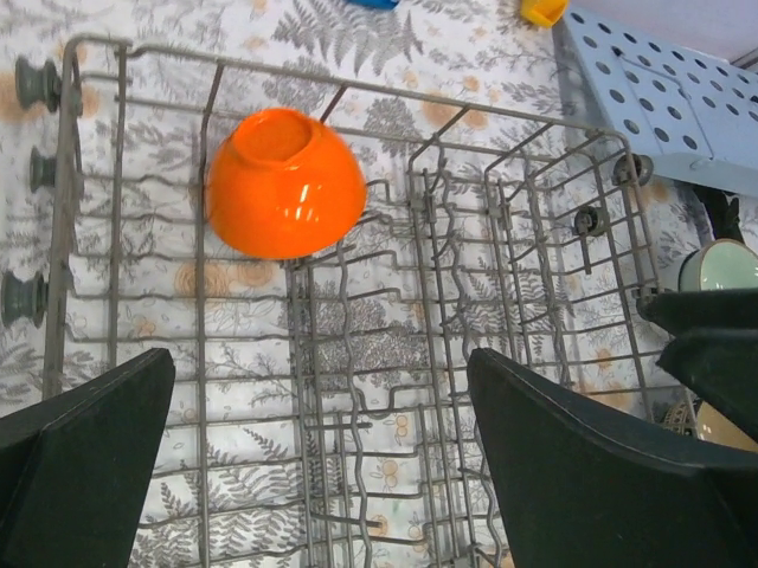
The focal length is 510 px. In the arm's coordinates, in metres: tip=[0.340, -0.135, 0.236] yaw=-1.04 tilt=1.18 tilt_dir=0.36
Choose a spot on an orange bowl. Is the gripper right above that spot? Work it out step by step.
Orange bowl: at (284, 184)
Where the gripper would land: (203, 397)
Gap right in the image: about 0.029 m
Gap up in the image: about 0.128 m
Image right, in the arm's axes = (cos(yaw), sin(yaw)) = (cos(-1.04), sin(-1.04)) = (0.506, -0.862)
Image up, in the arm's axes = (-sin(yaw), cos(yaw)) = (0.862, 0.506)
Move = gap right * image right + gap up * image up = 0.029 * (0.506, -0.862) + 0.128 * (0.862, 0.506) = (0.125, 0.040) m
Goal = tip + move = (0.340, -0.135) + (0.125, 0.040) = (0.465, -0.095) m
Length of the move = sqrt(0.125^2 + 0.040^2) = 0.131 m
Lined up (within 0.02 m)? 0.131 >= 0.02, so no
